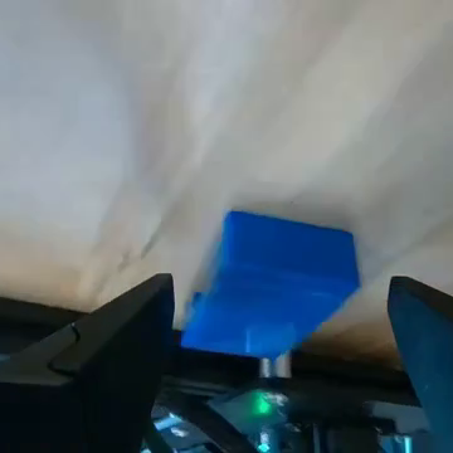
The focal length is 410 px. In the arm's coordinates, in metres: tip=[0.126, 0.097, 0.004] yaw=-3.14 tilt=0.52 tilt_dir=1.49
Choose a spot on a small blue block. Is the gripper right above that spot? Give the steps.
Small blue block: at (273, 286)
Going straight down, the gripper lands at: (282, 300)
Offset right in the picture ≈ -0.003 m
Offset up in the picture ≈ 0.012 m
Picture right, in the arm's axes = (cos(yaw), sin(yaw)) = (cos(-3.14), sin(-3.14)) = (-1.000, -0.002)
Picture up, in the arm's axes = (-sin(yaw), cos(yaw)) = (0.002, -1.000)
Move = offset right × picture right + offset up × picture up = -0.003 × (-1.000, -0.002) + 0.012 × (0.002, -1.000) = (0.003, -0.012) m
Goal = tip + move = (0.126, 0.097) + (0.003, -0.012) = (0.129, 0.085) m
Distance to move = √(0.003² + (-0.012)²) = 0.012 m
Lined up (within 0.02 m)? 0.012 < 0.02, so yes
